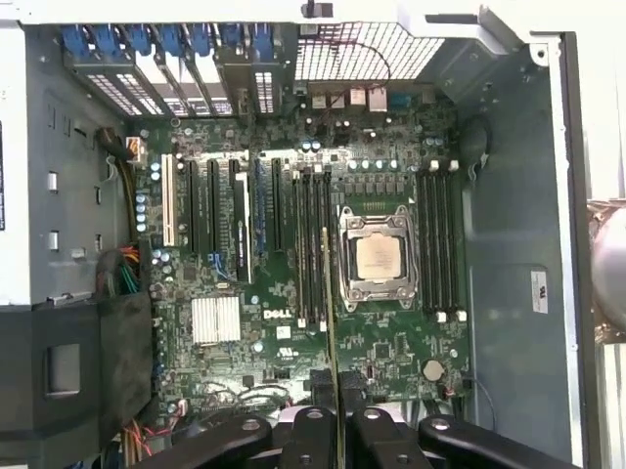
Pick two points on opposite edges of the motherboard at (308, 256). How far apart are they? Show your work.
Actual size ≈ 30.8 cm
Endpoints: (150, 271), (462, 243)
Size in the image = √((462 − 150)² + (271 − 243)²) = 313 px
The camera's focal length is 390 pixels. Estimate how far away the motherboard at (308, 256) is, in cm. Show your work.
Distance = focal length × actual size ÷ size in the image = 390 × 30.8 ÷ 313 = 38.4 cm
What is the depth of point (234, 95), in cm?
32.3
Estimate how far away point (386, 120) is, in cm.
38.2
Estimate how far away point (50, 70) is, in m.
0.249
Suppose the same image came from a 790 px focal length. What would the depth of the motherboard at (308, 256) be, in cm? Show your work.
Distance = focal length × actual size ÷ size in the image = 790 × 30.8 ÷ 313 = 77.7 cm
